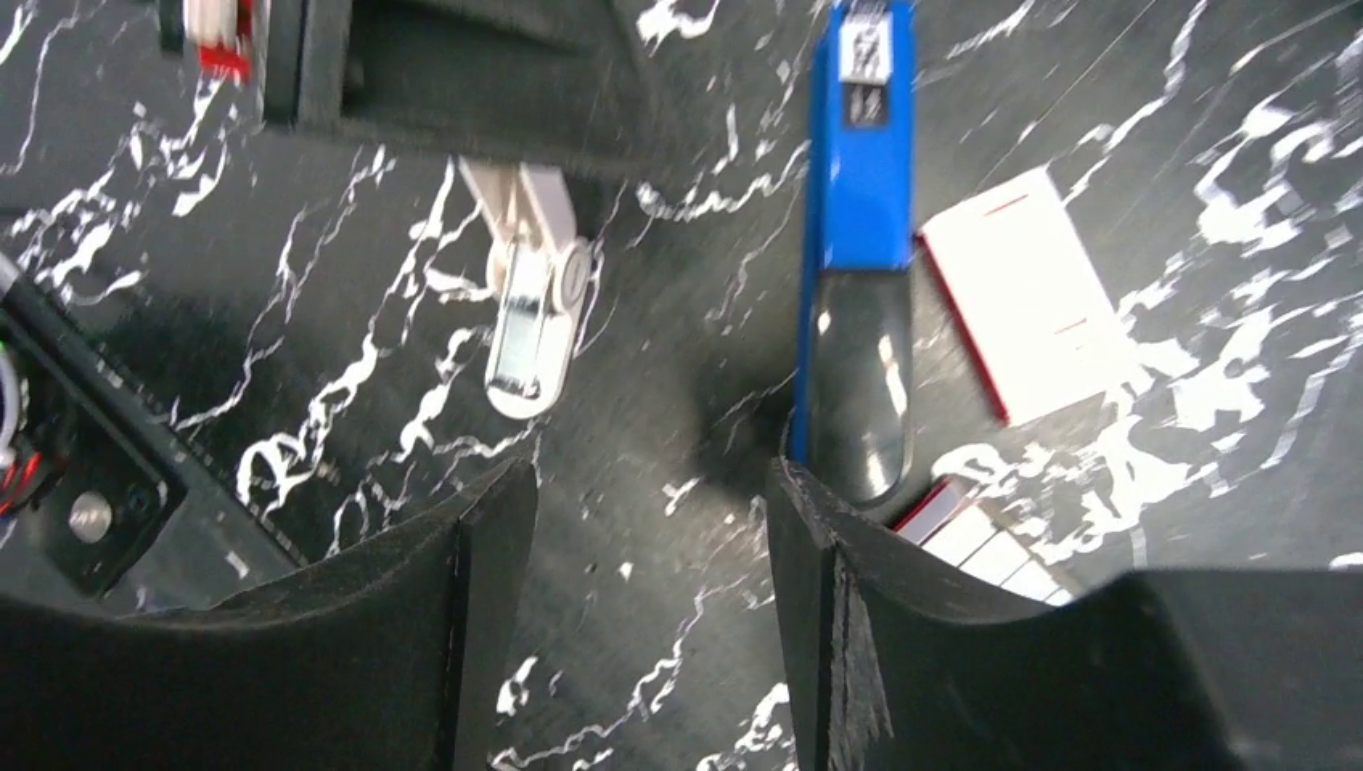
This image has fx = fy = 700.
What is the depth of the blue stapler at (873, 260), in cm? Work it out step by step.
True size ≈ 2.8 cm
Opposite edges: (805, 260), (911, 261)
Size in pixels = √((911 − 805)² + (261 − 260)²) = 106 px
Depth = focal length × true size / size in pixels = 700 × 2.8 / 106 = 18.5 cm
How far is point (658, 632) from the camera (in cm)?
25.4
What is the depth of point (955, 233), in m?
0.211
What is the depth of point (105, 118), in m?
0.291
